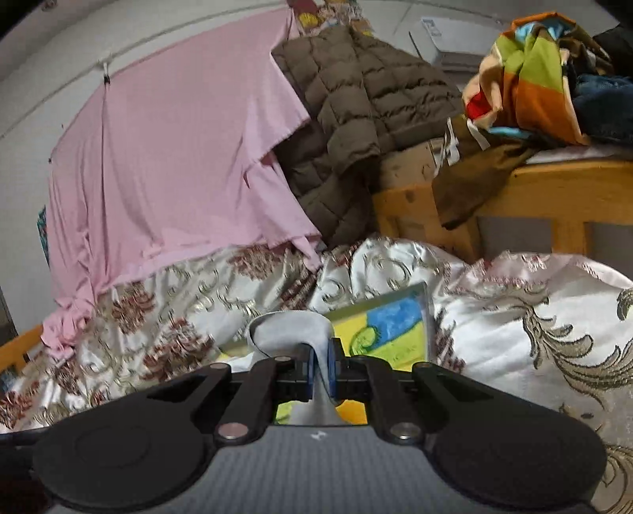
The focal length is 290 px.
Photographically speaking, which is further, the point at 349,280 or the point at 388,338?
the point at 349,280

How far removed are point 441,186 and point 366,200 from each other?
29.6 centimetres

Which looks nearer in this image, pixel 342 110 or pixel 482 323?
pixel 482 323

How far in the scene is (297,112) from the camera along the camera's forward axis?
2.152 ft

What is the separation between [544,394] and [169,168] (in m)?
1.143

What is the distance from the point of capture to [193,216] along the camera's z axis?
940 millimetres

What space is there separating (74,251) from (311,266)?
1007mm

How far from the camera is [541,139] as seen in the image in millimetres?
232

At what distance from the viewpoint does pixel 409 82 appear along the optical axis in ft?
2.073

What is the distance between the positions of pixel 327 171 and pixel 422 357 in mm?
573

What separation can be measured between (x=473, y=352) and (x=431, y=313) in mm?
81

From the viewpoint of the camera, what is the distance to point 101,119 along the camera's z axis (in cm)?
84.5

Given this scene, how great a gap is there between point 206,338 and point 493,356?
0.493 m

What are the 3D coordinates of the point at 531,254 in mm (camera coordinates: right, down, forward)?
(217, -22, 246)

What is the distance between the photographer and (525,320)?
16.3 cm

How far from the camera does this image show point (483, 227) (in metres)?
0.352

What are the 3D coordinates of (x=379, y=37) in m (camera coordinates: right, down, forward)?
(0.289, -1.166, 1.071)

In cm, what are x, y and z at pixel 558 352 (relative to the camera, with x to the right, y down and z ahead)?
(13.8, 4.5, 12.5)

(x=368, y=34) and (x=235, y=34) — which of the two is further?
(x=368, y=34)

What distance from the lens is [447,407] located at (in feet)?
0.198

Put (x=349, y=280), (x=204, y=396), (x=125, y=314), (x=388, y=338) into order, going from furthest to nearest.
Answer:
(x=125, y=314) > (x=349, y=280) > (x=388, y=338) > (x=204, y=396)

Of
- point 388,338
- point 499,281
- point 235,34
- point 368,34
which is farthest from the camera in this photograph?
point 368,34

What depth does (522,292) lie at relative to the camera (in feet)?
0.679
